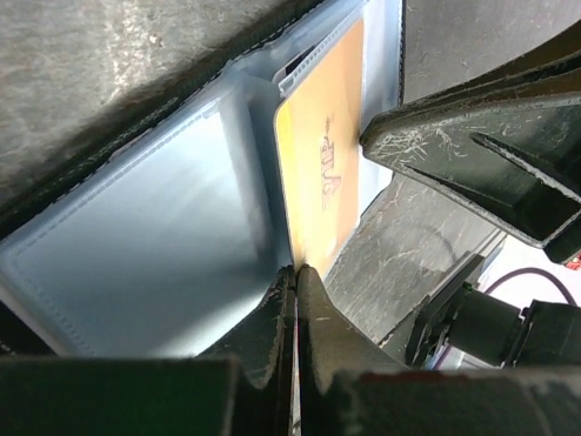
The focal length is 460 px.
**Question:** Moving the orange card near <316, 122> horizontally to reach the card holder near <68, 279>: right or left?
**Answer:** left

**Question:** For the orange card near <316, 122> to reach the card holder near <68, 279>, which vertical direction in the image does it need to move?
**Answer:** down

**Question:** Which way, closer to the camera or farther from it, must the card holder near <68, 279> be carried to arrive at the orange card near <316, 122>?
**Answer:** farther

